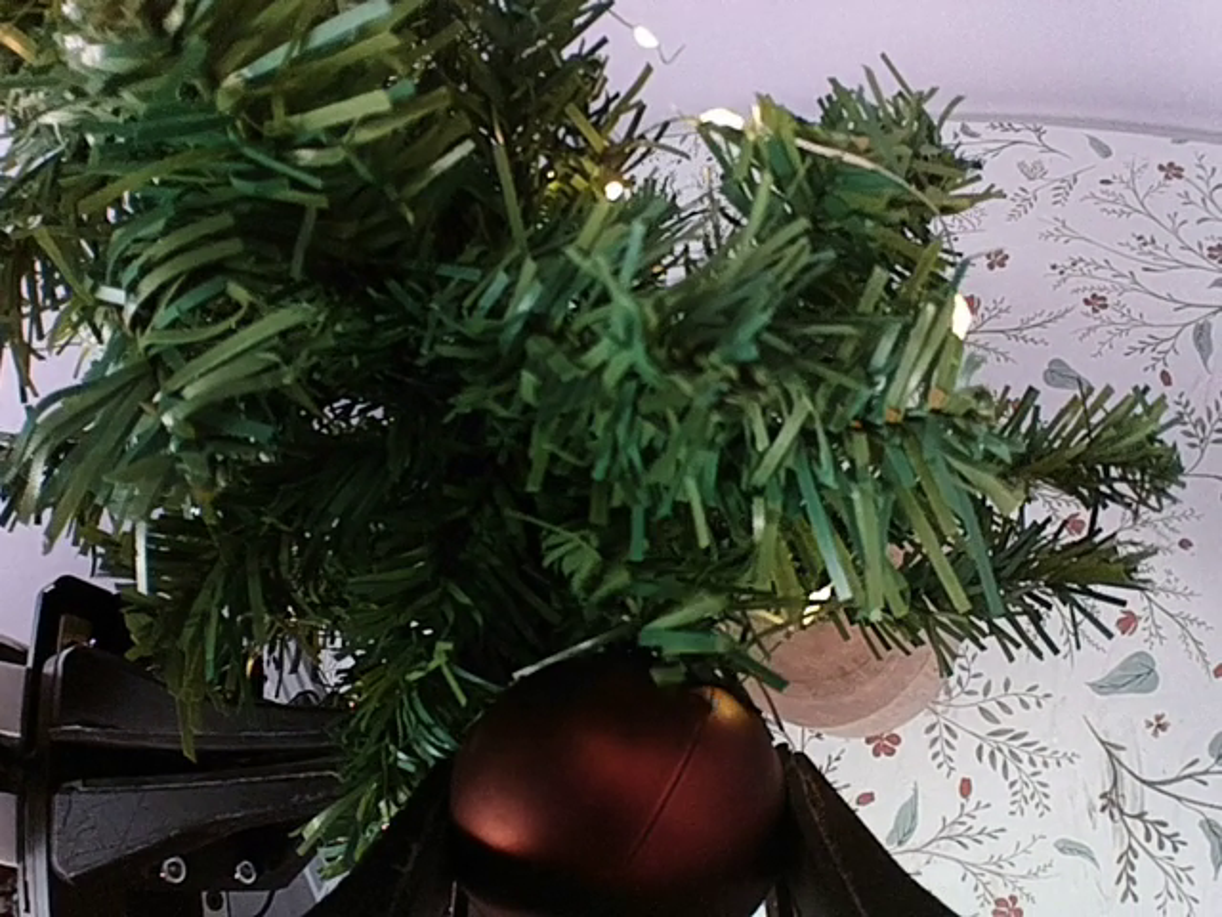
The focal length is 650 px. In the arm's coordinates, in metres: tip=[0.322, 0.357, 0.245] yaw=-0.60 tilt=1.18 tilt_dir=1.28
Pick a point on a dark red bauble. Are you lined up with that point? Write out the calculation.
Dark red bauble: pixel (613, 793)
Spot straight below the gripper: (622, 788)
Offset right in the image ≈ 0.017 m
Offset up in the image ≈ -0.004 m
Image right, in the arm's axes = (cos(yaw), sin(yaw)) = (cos(-0.60), sin(-0.60)) = (0.825, -0.565)
Image up, in the arm's axes = (-sin(yaw), cos(yaw)) = (0.565, 0.825)
Move = offset right * image right + offset up * image up = 0.017 * (0.825, -0.565) + (-0.004) * (0.565, 0.825) = (0.012, -0.013) m
Target = tip + move = (0.322, 0.357) + (0.012, -0.013) = (0.334, 0.344) m
Length of the move = sqrt(0.012^2 + (-0.013)^2) = 0.018 m
Lined up (within 0.02 m)? 0.018 < 0.02, so yes
